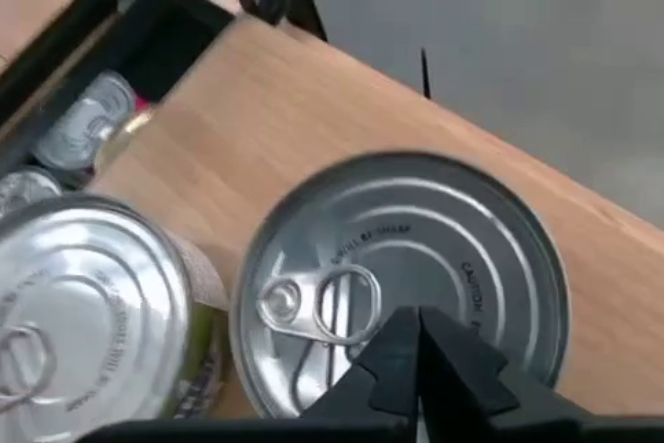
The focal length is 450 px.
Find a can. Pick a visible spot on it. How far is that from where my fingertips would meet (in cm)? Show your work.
Where the fingertips would meet: pixel (420, 323), depth ≈ 10.9 cm
Can: pixel (400, 231), depth ≈ 12.2 cm
Forward = object depth - fingertip depth = 12.2 - 10.9 = 1.3 cm
Right of the fingertips ≈ -0.4 cm
Down from the fingertips ≈ -2.3 cm
Total distance = √(forward² + right² + down²) = √(1.3² + (-0.4)² + (-2.3)²) = 2.7 cm
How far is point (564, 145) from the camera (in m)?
1.175
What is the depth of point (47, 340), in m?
0.127
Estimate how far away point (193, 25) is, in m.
0.382
